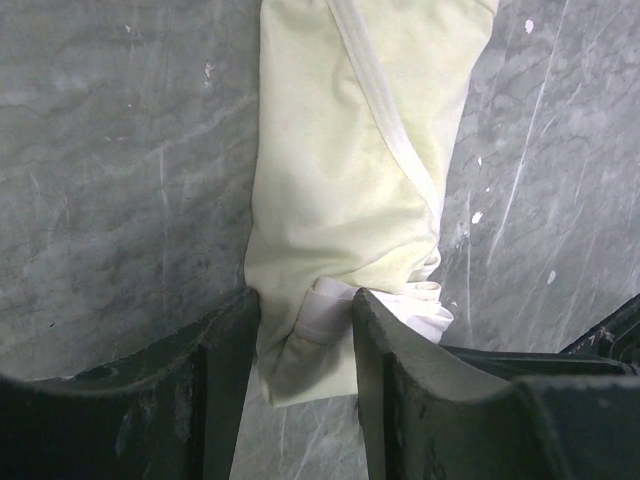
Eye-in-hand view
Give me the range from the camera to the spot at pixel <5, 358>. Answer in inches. About 4 in.
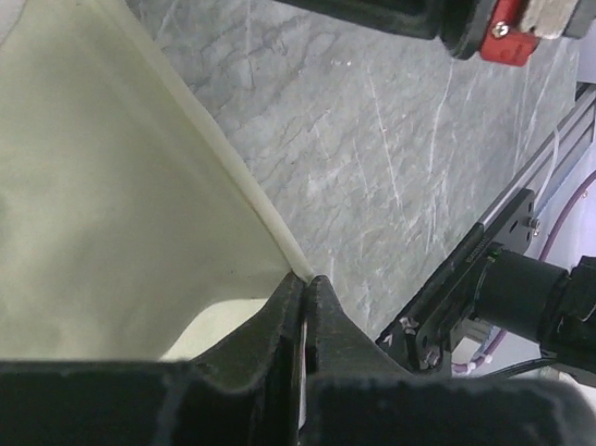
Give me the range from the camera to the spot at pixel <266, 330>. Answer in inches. About 4 in.
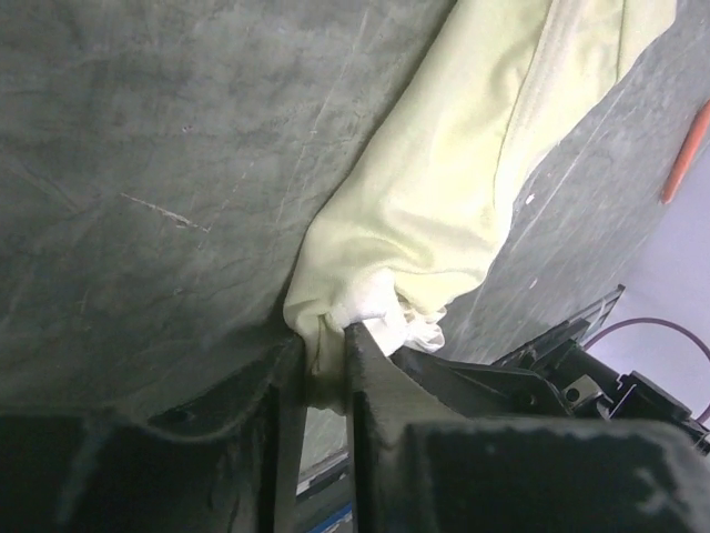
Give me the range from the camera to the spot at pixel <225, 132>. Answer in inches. About 4 in.
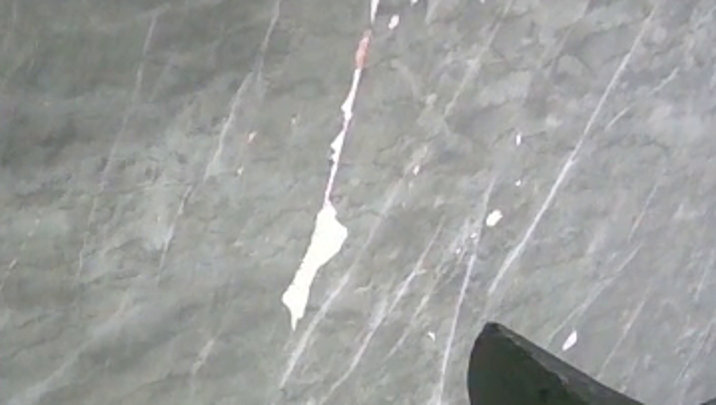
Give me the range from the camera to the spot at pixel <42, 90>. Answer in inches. About 7 in.
